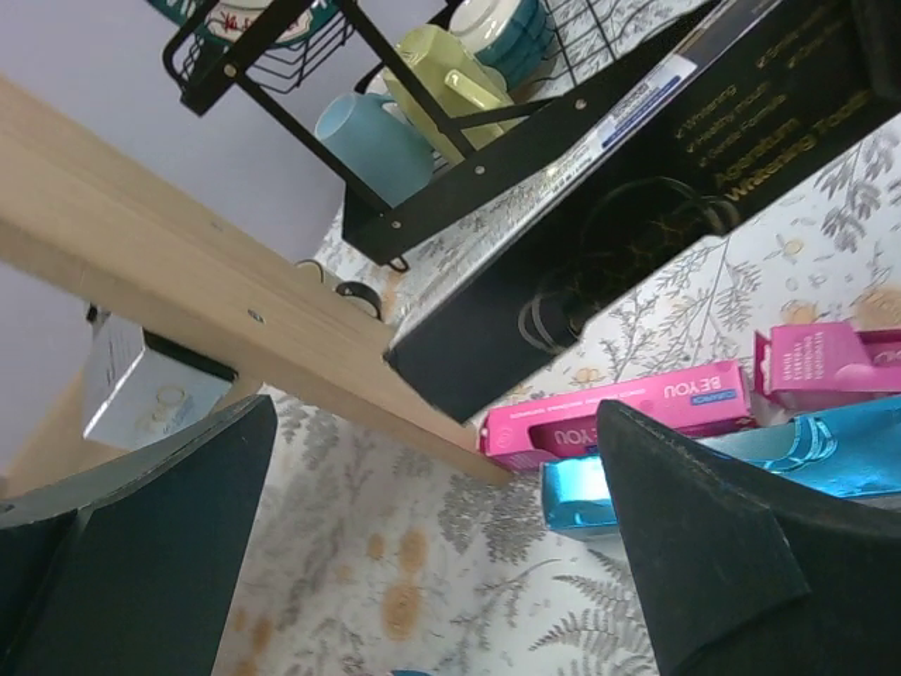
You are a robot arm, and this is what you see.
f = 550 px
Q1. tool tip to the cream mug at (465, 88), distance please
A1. 38.3 centimeters.

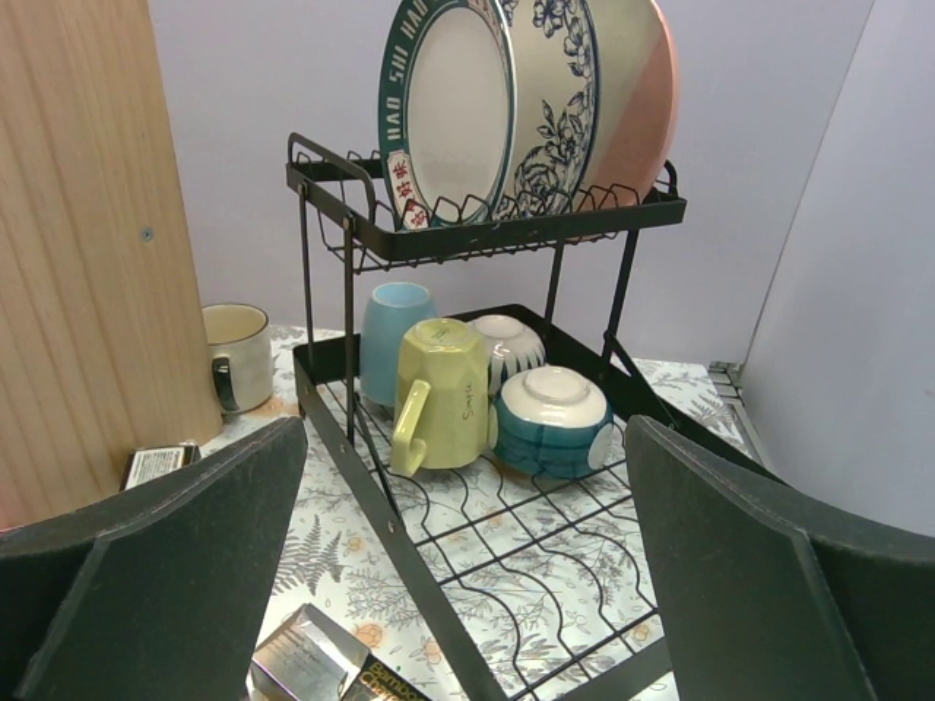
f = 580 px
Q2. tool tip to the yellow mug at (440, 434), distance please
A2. 32.4 centimeters.

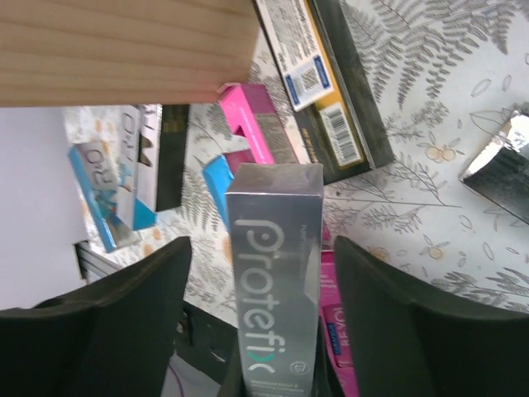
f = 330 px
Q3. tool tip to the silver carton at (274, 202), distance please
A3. 2.3 centimeters.

